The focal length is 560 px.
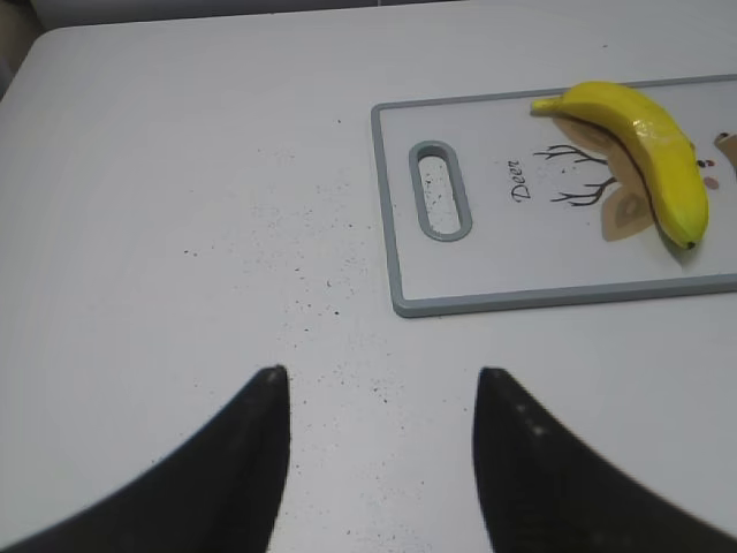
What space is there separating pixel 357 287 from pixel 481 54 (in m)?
0.297

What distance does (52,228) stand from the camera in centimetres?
44.6

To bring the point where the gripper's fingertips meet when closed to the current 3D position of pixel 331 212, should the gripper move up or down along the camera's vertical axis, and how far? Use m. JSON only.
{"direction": "up", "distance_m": 0.069}

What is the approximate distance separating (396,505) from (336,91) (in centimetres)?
37.2

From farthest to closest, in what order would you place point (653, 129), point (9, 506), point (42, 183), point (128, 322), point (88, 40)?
point (88, 40) > point (42, 183) > point (653, 129) > point (128, 322) > point (9, 506)

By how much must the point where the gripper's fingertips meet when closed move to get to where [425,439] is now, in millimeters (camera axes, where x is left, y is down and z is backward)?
(-29, 73, -211)

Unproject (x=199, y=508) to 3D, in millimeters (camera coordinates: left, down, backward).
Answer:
(21, 30, -69)

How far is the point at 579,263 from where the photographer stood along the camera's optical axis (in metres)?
0.395

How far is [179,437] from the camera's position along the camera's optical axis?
1.111 ft

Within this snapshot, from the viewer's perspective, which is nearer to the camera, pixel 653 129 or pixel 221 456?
pixel 221 456

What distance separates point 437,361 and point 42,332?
268 millimetres

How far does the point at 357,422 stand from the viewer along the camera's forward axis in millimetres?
339

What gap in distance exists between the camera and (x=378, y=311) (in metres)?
0.386

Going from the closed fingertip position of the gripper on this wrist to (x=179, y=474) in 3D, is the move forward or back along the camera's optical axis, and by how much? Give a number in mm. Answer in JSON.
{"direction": "back", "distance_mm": 42}

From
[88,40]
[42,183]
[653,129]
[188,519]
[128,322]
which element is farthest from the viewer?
[88,40]

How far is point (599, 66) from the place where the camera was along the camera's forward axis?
1.762 ft

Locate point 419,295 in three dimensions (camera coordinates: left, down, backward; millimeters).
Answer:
(-33, 25, -384)

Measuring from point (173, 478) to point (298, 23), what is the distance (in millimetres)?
606

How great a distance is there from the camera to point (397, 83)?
53.8cm

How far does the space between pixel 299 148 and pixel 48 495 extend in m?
0.309

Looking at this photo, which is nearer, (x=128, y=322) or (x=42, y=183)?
(x=128, y=322)

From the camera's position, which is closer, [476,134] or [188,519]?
[188,519]

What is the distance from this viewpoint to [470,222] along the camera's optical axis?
1.382 ft

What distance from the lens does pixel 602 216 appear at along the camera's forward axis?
41.8cm

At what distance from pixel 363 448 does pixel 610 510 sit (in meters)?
0.274

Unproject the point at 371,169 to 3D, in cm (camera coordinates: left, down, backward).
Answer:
(0.0, -7.4, -47.0)

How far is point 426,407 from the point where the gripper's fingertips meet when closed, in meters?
0.232
